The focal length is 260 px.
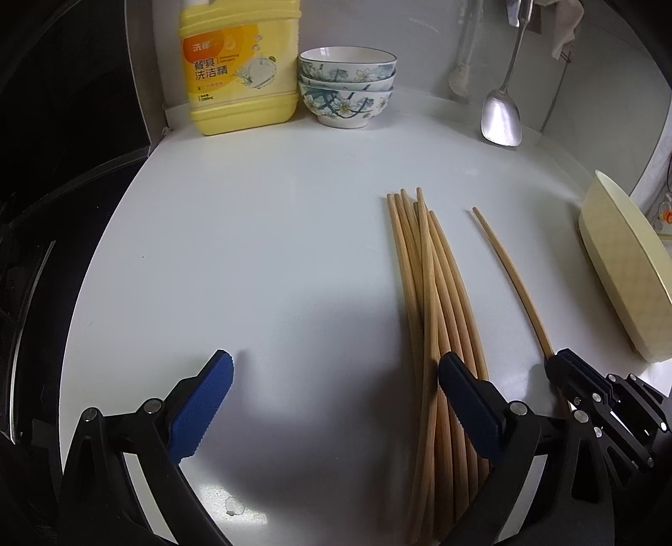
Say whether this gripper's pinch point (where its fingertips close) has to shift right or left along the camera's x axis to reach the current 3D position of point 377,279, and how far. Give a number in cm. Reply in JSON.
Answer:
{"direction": "right", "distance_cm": 2.6}

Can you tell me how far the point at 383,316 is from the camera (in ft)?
0.46

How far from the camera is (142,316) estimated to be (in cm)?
12.8

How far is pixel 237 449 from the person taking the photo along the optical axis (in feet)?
0.31

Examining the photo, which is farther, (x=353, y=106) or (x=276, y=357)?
(x=353, y=106)

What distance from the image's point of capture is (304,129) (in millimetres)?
275

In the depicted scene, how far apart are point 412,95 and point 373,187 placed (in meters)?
0.27

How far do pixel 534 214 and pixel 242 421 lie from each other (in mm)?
330

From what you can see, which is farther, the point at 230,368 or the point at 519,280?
the point at 519,280

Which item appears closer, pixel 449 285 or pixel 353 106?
pixel 449 285

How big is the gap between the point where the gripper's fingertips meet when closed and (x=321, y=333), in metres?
0.01

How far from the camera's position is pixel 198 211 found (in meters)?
0.18

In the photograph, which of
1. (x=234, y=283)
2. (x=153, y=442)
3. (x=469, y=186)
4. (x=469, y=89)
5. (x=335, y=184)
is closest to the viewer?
(x=153, y=442)

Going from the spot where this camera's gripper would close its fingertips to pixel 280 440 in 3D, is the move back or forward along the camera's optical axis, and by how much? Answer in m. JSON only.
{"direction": "back", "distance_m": 0.030}

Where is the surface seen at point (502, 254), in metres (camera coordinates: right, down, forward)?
(0.135, -0.021, 0.175)

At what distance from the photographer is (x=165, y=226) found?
0.562ft

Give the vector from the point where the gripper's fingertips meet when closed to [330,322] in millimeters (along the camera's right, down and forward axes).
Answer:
(-2, -12, 7)

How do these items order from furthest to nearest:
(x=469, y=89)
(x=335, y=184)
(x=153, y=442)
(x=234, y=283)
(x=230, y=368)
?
(x=469, y=89)
(x=335, y=184)
(x=234, y=283)
(x=230, y=368)
(x=153, y=442)

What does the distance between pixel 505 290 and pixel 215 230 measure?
0.708ft

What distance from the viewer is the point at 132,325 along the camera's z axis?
12.3 cm

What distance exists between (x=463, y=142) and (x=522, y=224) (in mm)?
180

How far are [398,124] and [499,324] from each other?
0.30m

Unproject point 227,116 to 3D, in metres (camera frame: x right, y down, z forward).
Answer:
(-0.130, -0.198, 0.244)

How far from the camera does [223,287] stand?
0.474 ft

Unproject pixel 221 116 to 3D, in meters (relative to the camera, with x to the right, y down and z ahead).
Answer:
(-0.138, -0.197, 0.242)

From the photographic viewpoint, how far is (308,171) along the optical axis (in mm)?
218

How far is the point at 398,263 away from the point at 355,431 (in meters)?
0.11
